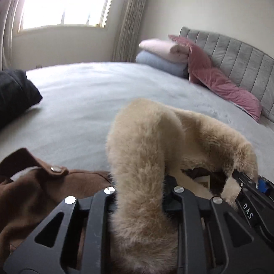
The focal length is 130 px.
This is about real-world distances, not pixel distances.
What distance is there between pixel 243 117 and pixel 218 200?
768mm

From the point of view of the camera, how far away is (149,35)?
1610mm

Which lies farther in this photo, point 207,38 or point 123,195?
point 207,38

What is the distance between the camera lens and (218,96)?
31.04 inches

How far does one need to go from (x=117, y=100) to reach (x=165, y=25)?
187.5cm

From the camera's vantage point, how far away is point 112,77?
22.54 inches

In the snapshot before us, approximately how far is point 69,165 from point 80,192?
0.065 m

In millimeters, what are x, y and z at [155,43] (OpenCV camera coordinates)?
(163, -878, 980)

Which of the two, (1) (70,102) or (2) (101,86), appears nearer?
(1) (70,102)

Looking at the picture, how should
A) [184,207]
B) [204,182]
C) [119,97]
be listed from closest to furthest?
1. [184,207]
2. [204,182]
3. [119,97]

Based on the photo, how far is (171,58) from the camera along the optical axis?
0.909 meters

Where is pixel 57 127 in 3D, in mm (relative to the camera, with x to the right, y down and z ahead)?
(-163, -18, 229)

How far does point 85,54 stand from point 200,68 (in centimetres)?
158.2

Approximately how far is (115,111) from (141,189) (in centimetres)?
26.3

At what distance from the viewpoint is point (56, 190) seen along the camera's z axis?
0.115 m

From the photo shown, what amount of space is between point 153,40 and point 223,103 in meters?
0.922

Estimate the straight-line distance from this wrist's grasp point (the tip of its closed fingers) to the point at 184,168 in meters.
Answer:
0.070

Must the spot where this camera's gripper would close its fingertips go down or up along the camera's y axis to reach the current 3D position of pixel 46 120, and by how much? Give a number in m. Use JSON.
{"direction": "up", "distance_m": 0.065}

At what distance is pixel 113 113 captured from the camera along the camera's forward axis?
1.010ft

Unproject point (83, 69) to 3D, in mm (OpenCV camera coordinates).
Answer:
(-337, -416, 678)

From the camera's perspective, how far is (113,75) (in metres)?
0.628

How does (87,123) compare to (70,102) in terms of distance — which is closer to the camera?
(87,123)

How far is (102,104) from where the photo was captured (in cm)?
33.6

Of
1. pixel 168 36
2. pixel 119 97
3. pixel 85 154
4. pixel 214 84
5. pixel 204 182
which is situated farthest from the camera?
pixel 168 36

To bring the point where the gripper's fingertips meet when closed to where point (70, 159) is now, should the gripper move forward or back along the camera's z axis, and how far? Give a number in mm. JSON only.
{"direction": "forward", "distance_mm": 47}

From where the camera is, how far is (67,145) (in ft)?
0.657

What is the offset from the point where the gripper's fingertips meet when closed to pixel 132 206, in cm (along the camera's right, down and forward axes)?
(-0.9, 1.1, -6.1)
